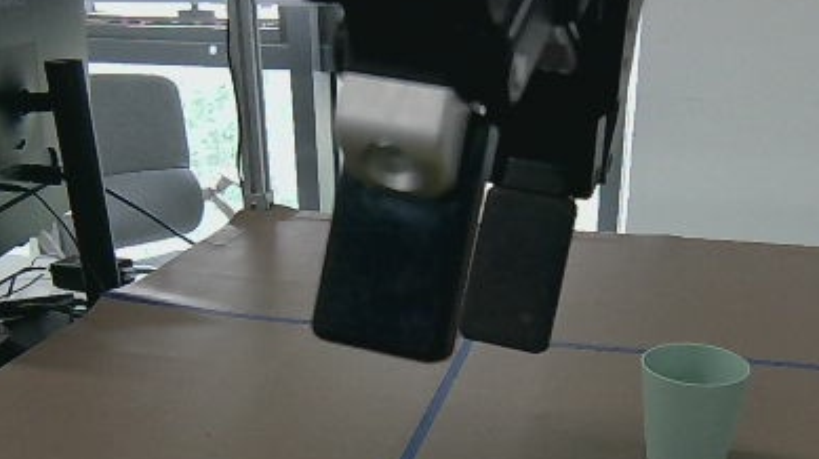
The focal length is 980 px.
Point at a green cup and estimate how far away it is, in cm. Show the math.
Location: (693, 386)
Edges: (645, 411), (740, 411)
Size in the image = 740 - 645 = 95 px
Real size ~ 6.7 cm
Distance from the camera = focal length * real size / size in the image = 980 * 6.7 / 95 = 69.1 cm
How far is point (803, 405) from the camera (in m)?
0.85
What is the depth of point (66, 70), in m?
1.05
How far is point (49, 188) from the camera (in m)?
1.13
